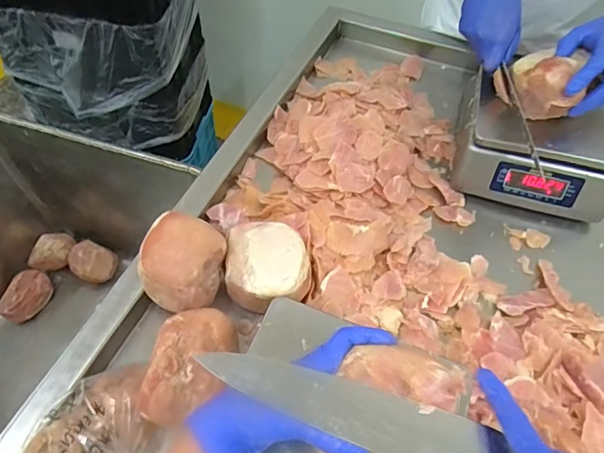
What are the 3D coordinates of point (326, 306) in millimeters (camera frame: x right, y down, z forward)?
(33, 108, 621)

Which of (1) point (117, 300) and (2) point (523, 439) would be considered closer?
(2) point (523, 439)

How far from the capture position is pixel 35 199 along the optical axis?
1281mm

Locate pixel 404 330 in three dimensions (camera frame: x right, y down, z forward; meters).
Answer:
(0.135, 0.139, 0.618)

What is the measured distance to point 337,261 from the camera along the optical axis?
64.9 centimetres

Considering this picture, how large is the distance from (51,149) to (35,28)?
374mm

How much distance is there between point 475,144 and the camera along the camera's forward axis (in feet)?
2.398

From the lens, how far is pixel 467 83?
917 millimetres

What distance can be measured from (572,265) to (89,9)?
119.8 centimetres

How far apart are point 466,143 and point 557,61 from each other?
0.547 feet

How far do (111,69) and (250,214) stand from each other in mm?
788

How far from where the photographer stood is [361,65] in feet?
3.129

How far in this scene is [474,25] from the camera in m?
0.737

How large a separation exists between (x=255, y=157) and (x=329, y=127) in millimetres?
138

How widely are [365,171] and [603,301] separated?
0.398 m

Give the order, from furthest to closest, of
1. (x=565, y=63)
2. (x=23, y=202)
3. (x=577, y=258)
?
(x=23, y=202) > (x=577, y=258) > (x=565, y=63)

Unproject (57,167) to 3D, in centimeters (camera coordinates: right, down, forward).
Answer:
(-62.9, -15.0, 115.3)

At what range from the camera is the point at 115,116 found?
137.2cm

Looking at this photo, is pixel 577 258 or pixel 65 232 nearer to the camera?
pixel 577 258

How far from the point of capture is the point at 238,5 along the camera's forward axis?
1.703 metres

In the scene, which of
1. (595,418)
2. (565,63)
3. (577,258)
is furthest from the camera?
(577,258)

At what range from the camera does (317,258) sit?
64.0 cm

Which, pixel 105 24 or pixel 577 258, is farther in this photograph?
pixel 105 24
